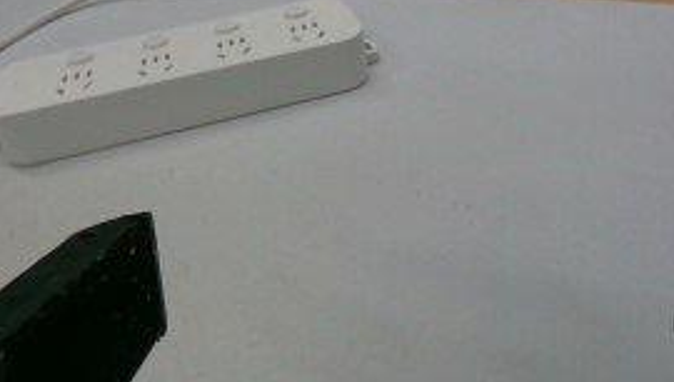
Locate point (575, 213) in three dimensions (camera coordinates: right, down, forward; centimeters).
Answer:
(9.6, 0.9, 21.3)

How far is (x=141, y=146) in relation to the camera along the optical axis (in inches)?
11.51

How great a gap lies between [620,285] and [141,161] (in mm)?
226

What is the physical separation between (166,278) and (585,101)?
21.9cm

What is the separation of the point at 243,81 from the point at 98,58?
0.087 meters

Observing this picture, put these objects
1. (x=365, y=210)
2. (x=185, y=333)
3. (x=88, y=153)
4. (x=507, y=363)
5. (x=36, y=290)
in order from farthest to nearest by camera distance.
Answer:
(x=88, y=153)
(x=365, y=210)
(x=185, y=333)
(x=507, y=363)
(x=36, y=290)

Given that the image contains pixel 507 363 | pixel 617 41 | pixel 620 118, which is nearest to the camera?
pixel 507 363

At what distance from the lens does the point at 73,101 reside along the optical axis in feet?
0.908

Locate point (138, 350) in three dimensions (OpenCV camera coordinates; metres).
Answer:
(-0.031, 0.025, 0.086)

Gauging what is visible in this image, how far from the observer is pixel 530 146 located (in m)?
0.250

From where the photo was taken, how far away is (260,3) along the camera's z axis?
16.99 inches

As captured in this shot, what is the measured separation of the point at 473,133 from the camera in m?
0.264

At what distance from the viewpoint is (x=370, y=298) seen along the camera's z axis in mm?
193

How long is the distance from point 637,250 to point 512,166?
0.217ft

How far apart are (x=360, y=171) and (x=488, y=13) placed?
19.0 centimetres

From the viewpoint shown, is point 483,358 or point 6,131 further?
point 6,131

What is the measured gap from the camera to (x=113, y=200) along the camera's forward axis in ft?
0.845

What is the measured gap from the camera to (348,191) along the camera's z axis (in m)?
0.241

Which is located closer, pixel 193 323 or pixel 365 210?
pixel 193 323

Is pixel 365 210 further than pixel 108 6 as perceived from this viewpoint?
No

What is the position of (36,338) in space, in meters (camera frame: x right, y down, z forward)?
(-0.035, 0.017, 0.065)

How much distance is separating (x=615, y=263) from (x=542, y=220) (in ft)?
0.105

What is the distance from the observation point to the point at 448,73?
31.3 cm
